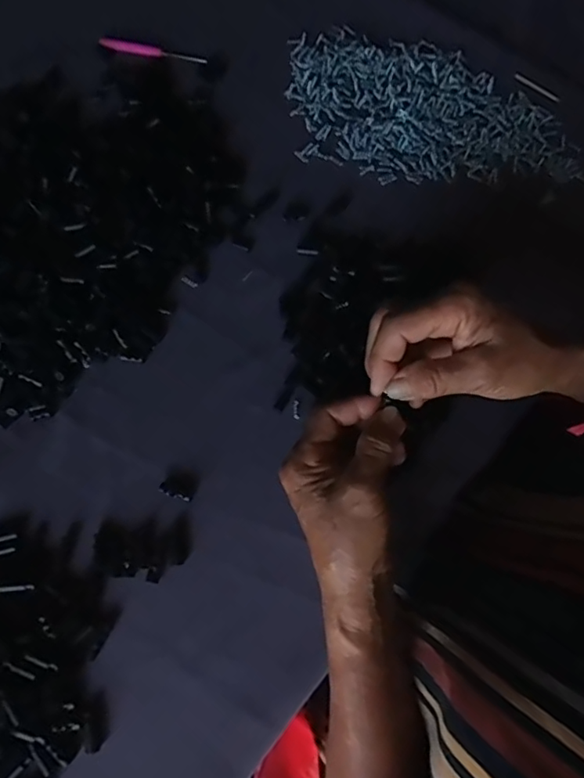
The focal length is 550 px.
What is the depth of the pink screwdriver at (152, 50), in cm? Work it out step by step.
Opposite edges: (98, 42), (207, 63)
True size parallel to the image plane ≈ 10.2 cm
Apparent size = √((207 − 98)² + (63 − 42)²) = 111 px
Depth = focal length × true size / apparent size = 550 × 10.2 / 111 = 50.5 cm
